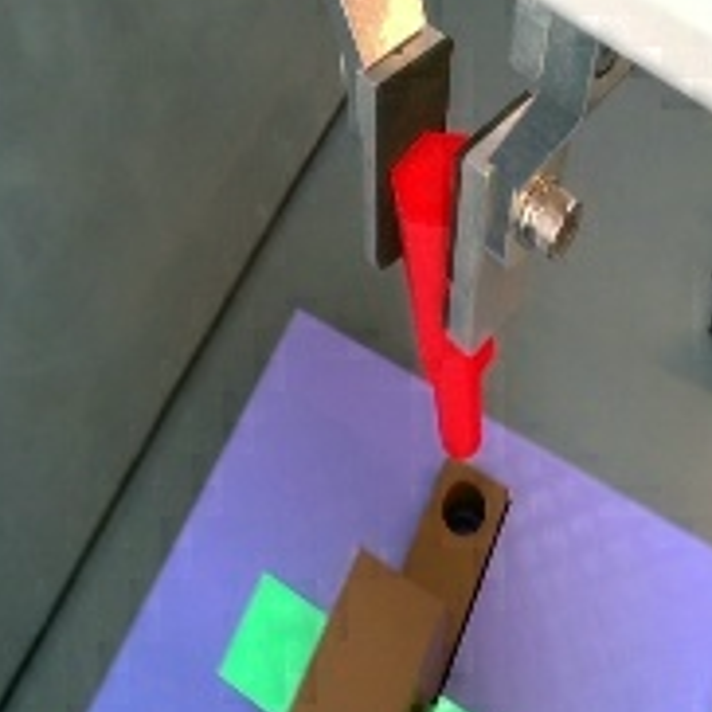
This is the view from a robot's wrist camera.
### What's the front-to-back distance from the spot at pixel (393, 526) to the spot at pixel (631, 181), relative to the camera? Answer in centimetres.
11.7 cm.

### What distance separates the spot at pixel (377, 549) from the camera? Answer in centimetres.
Estimated at 27.3 cm.

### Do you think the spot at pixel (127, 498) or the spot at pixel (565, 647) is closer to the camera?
That would be the spot at pixel (565, 647).

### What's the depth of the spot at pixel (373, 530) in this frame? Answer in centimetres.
Around 27.7 cm.

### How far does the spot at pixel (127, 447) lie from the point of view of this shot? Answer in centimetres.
The spot at pixel (127, 447) sits about 36.5 cm away.

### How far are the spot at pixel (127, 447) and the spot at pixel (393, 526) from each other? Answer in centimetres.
17.5 cm

